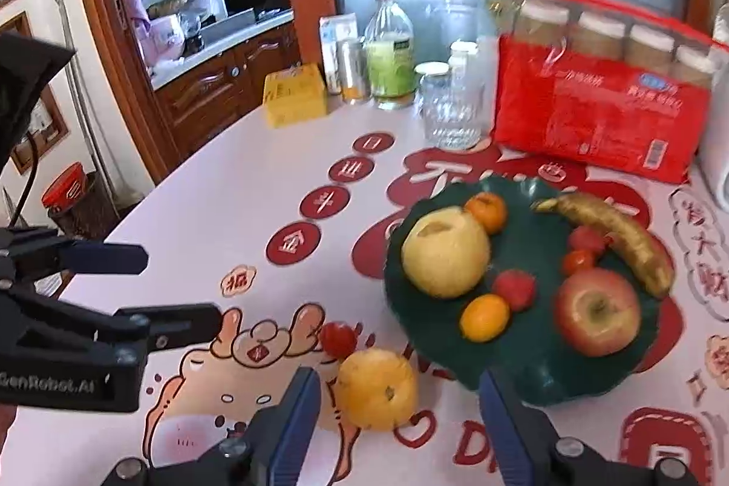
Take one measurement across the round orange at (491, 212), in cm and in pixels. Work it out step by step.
Physical size: about 3.9 cm
Edges: (475, 195), (505, 226)
Size in the image = sqrt((505 - 475)^2 + (226 - 195)^2) = 43 px
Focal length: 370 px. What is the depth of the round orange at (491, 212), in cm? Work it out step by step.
Depth = focal length * physical size / size in the image = 370 * 3.9 / 43 = 33.6 cm
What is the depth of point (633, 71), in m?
0.307
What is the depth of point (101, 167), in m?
1.050
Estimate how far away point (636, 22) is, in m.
0.286
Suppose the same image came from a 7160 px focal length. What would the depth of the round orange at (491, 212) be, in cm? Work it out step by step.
Depth = focal length * physical size / size in the image = 7160 * 3.9 / 43 = 649.4 cm
